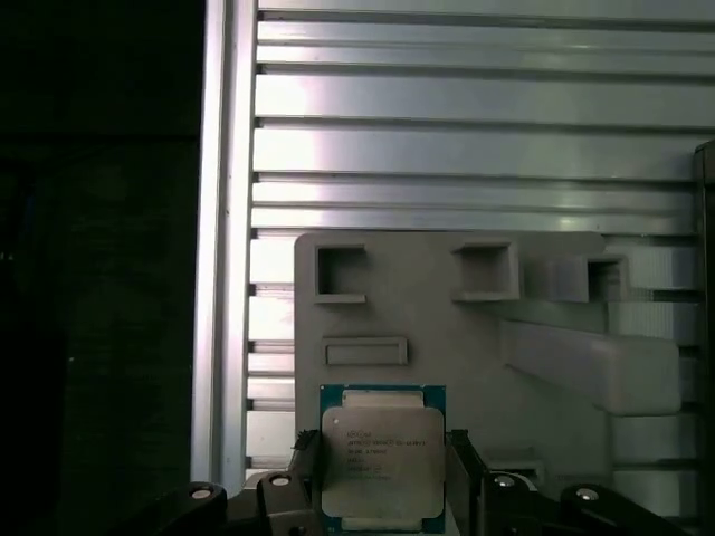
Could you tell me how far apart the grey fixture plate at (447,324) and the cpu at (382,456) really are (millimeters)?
164
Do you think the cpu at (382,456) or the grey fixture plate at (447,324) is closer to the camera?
cpu
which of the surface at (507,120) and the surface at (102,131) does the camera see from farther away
surface at (102,131)
